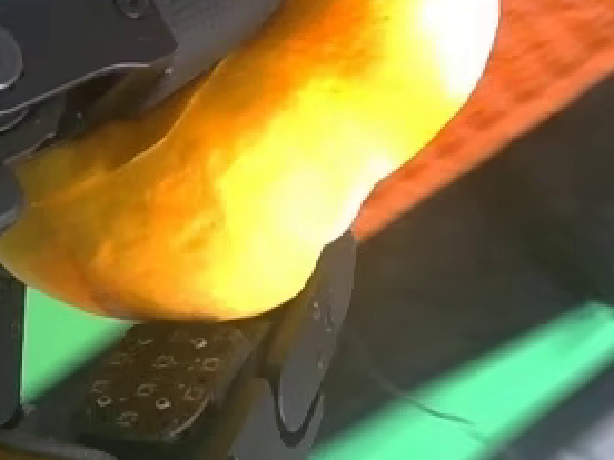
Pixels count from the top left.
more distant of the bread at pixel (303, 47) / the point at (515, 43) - the point at (515, 43)
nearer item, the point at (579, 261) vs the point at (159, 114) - the point at (159, 114)
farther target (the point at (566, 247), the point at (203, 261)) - the point at (566, 247)
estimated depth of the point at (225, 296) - 107 millimetres
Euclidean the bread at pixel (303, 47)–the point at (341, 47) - 5 millimetres
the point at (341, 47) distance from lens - 104 millimetres
